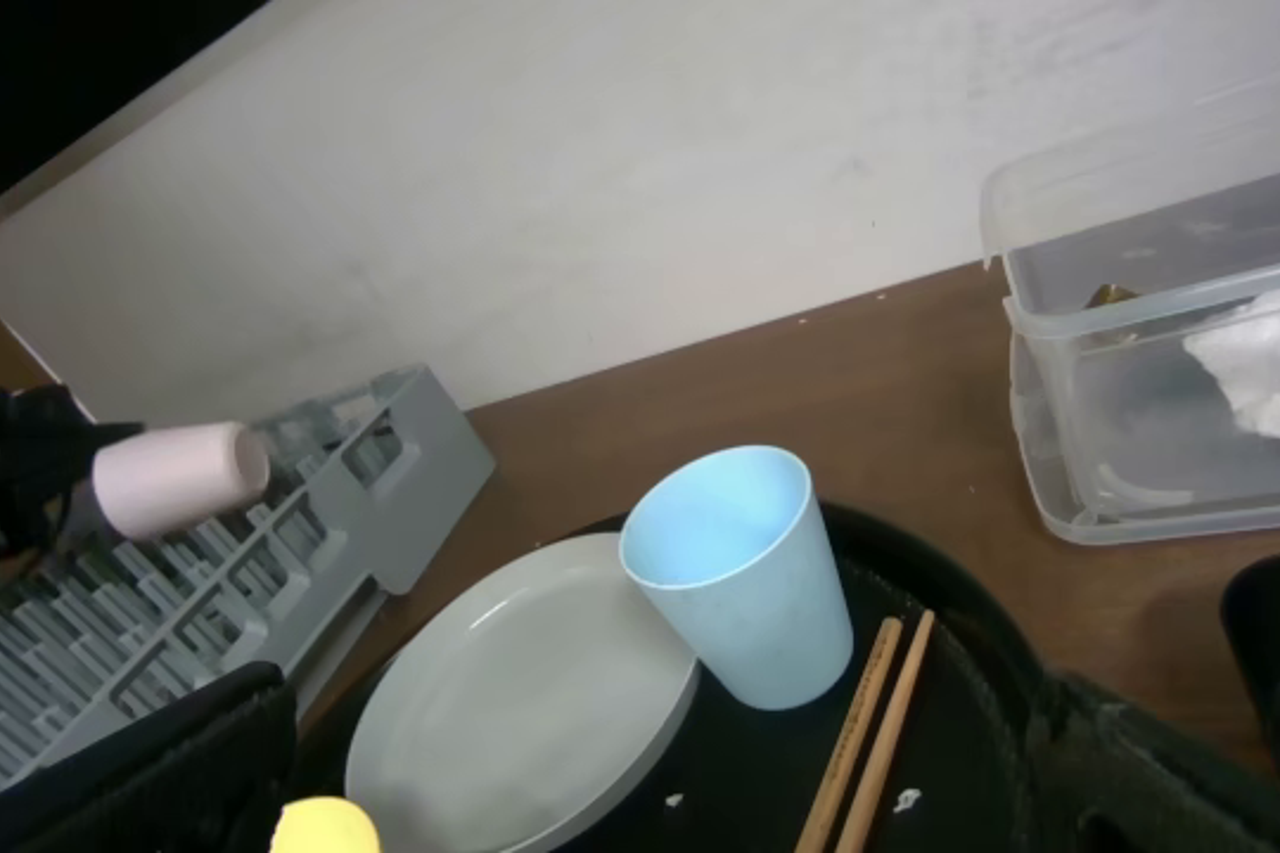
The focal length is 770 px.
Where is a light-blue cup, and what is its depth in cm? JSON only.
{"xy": [728, 600], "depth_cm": 26.2}
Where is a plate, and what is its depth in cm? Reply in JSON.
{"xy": [529, 702], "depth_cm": 37.3}
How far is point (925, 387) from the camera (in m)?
0.461
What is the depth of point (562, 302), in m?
0.684
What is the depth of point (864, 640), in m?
0.312
